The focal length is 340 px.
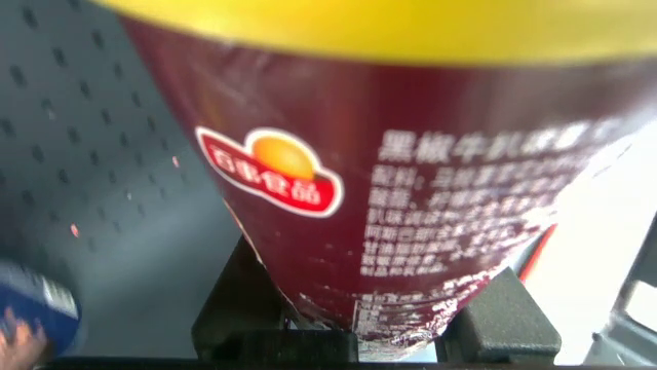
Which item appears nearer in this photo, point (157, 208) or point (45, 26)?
point (45, 26)

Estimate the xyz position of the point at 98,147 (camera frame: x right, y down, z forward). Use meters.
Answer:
(-0.173, -0.031, 0.250)

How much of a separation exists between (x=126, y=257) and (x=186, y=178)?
0.293 feet

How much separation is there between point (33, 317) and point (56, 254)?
65mm

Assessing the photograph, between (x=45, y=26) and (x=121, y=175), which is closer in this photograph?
(x=45, y=26)

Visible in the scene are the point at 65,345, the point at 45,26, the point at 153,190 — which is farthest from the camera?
the point at 153,190

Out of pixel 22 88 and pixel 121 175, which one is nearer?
pixel 22 88

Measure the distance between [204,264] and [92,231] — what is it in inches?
3.86

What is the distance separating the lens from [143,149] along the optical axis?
0.919 ft

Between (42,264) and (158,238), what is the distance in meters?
0.085

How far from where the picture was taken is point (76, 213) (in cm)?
26.5

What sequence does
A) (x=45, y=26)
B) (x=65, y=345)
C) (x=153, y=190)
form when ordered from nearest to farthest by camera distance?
(x=45, y=26) → (x=65, y=345) → (x=153, y=190)

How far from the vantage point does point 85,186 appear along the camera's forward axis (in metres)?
0.260

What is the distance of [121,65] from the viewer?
231 millimetres

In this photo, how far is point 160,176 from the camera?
0.309m

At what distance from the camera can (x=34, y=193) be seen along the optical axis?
234 mm

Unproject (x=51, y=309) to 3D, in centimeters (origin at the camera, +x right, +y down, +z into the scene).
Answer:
(-19.4, 8.5, 23.2)

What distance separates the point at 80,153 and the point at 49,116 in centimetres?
3.5

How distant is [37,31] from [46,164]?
89mm

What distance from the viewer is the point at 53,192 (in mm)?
243

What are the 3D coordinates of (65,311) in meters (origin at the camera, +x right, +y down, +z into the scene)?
(-0.194, 0.091, 0.244)

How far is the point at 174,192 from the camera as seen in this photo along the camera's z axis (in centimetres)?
33.3

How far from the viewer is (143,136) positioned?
10.77 inches
